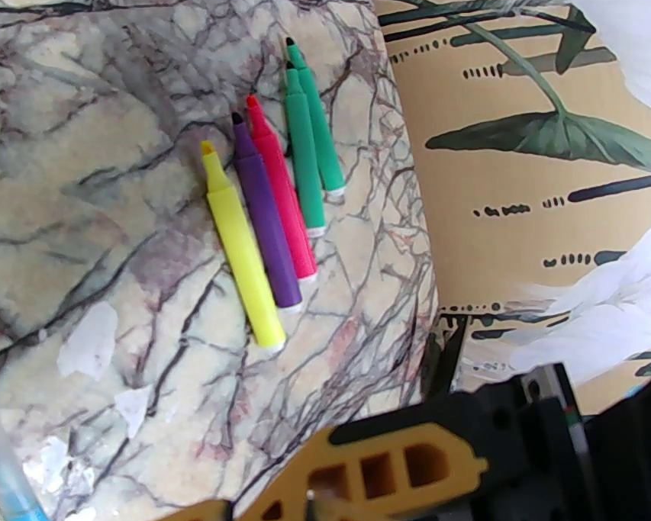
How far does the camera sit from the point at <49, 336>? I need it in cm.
~16.6 centimeters
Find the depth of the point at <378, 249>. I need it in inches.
~19.0 inches
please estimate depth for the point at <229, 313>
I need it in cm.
~26.8 centimeters
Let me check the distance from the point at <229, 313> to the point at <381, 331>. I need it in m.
~0.233 meters
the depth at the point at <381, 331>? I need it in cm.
~47.4 centimeters
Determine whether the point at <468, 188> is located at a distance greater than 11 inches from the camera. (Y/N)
Y
